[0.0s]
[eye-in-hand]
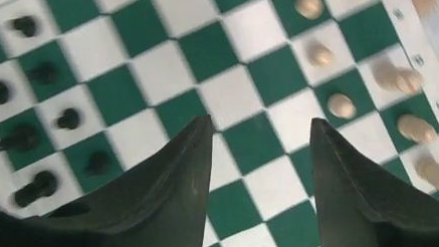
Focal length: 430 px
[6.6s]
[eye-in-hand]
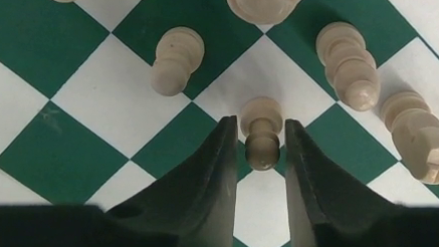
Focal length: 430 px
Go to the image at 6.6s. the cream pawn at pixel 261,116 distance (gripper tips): 0.4 centimetres
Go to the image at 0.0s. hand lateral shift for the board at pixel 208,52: Left 4.2 centimetres
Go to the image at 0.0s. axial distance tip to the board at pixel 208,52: 12.9 centimetres
